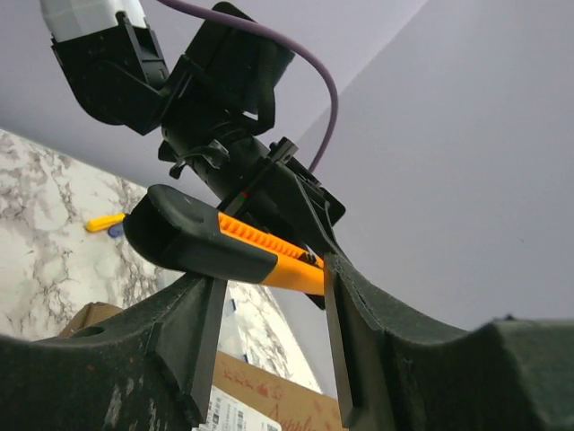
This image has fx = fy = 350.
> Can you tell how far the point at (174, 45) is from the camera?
Approx. 669 mm
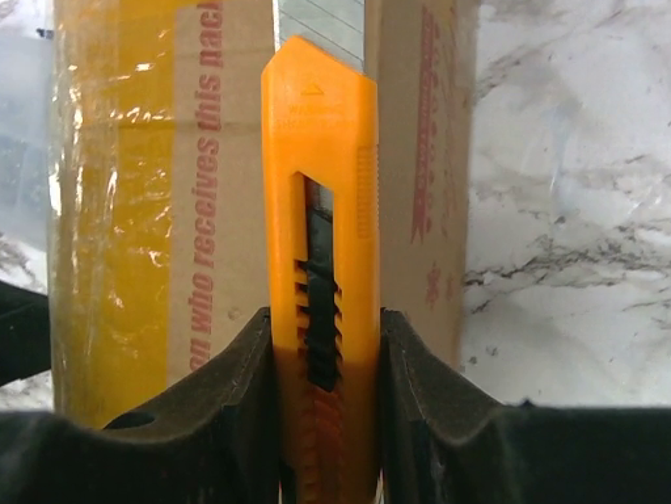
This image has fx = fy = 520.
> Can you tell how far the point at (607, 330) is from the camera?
Approx. 240 mm
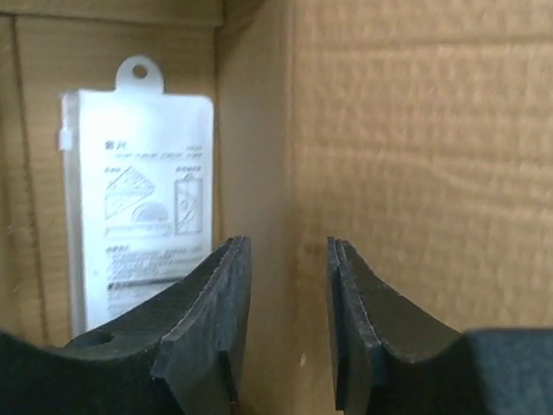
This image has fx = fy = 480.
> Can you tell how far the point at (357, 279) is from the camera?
Approx. 105 mm
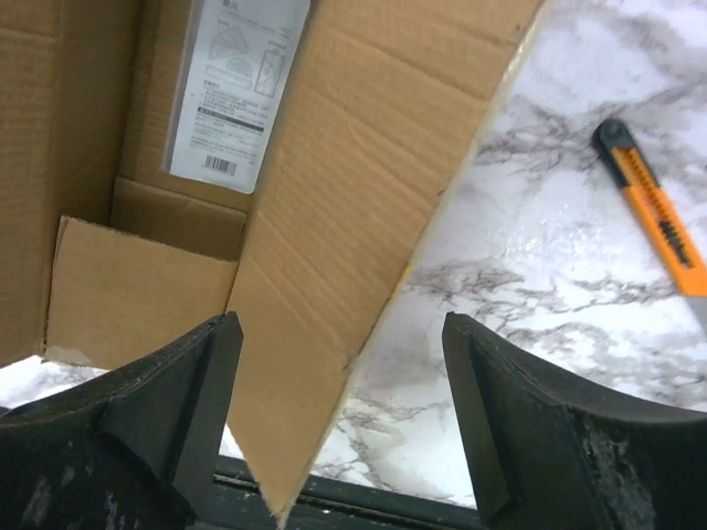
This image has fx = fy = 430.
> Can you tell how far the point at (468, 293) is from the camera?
Approx. 393 mm
